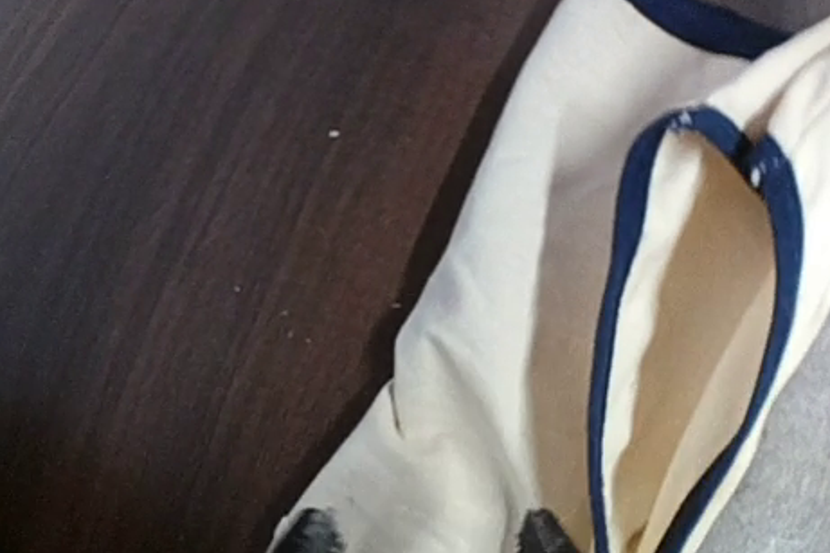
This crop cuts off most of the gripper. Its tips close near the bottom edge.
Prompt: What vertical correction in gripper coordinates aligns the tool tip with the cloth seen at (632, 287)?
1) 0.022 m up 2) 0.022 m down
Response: 1

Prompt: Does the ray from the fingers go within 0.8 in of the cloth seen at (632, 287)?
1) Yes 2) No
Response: 2

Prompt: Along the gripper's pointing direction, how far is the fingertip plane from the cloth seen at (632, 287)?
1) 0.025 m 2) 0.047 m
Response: 2

